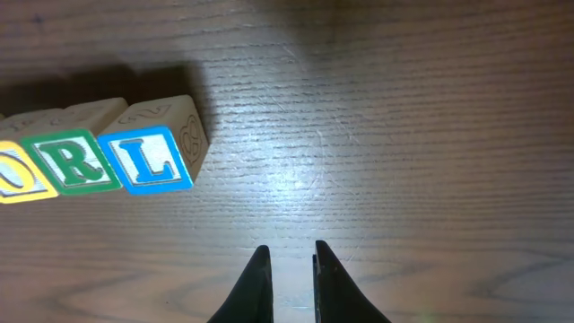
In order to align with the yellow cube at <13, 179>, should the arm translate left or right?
Going by the photo, left.
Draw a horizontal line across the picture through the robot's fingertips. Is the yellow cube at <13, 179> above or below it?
The yellow cube at <13, 179> appears above the robot's fingertips in the picture.
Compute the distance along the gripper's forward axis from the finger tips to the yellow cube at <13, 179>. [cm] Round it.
It's 3 centimeters.
